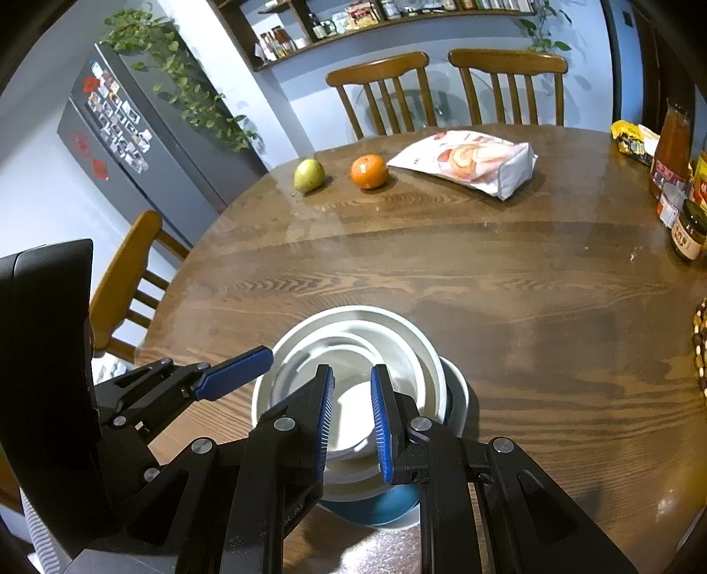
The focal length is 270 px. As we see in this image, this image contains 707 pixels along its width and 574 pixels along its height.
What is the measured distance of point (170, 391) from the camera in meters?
0.111

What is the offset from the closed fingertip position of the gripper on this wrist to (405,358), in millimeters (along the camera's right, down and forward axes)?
(33, -1, 38)

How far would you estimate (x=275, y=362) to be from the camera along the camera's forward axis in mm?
189

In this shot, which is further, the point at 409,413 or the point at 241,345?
the point at 241,345

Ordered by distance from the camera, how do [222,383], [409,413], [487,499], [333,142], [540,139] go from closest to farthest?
[487,499]
[409,413]
[222,383]
[540,139]
[333,142]

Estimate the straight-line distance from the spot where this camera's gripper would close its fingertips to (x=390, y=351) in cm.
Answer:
5.3

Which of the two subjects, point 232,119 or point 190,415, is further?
point 232,119

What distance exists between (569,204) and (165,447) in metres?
0.639

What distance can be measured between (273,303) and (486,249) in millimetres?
268

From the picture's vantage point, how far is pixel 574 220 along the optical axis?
24.5 cm

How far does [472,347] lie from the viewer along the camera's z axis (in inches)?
8.79

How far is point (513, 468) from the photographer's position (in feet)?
0.182

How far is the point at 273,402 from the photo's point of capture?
0.576 ft

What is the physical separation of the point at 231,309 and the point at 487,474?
0.379 meters

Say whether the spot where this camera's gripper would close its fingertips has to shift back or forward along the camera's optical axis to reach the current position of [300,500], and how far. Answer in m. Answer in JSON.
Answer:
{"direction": "back", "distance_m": 0.063}

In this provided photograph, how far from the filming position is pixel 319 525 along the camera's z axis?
0.579 feet

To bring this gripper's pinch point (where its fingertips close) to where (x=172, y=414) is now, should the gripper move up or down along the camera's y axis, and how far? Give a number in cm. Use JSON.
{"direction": "down", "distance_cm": 2.1}

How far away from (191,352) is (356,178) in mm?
367

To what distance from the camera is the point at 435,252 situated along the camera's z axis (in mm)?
295

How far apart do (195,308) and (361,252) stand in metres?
0.297

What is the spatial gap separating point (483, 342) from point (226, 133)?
4.583 ft

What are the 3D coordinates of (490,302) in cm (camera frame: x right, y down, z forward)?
(13.4, 0.0, 23.9)

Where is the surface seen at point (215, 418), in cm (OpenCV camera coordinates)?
(-16.1, 13.8, 27.6)

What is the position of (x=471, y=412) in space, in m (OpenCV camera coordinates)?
(0.098, 0.089, 0.193)

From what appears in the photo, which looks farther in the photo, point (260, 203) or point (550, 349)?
point (260, 203)

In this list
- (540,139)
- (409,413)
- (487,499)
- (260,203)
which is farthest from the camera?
(260,203)

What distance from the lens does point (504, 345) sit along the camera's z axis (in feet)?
0.695
